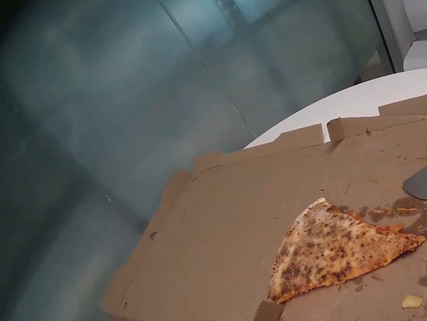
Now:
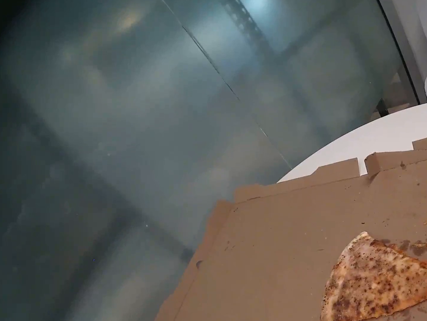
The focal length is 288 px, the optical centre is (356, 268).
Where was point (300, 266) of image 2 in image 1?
[254, 235]
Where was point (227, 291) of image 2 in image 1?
[178, 263]
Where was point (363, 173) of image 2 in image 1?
[327, 139]
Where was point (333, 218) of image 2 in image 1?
[292, 185]
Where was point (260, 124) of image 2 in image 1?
[226, 92]
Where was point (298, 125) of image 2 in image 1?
[267, 95]
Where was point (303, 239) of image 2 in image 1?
[259, 207]
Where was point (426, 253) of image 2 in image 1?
[384, 219]
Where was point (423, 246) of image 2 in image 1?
[382, 212]
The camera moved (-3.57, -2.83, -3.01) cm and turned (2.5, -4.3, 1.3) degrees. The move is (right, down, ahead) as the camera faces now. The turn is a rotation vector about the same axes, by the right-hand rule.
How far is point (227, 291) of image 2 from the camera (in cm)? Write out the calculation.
In image 1: (178, 263)
Lens distortion: too large to triangulate
Depth by eye ~ 59.8 cm
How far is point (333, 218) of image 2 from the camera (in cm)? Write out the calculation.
In image 1: (292, 185)
Lens distortion: small
With the camera's turn undone = (292, 185) rotated by (-2.5, 4.3, -1.3) degrees = (313, 201)
Shift in x = 313 - 333 = -20 px
Pixels from centre = 313 - 356 = -43 px
Depth = (focal length * move right - pixels from centre * move ahead) / shift = (288 * (-3.57) - (-43) * (-3.01)) / (-20) = (-1028.16 - 129.43) / (-20) = -1157.59 / (-20) = 57.9 cm
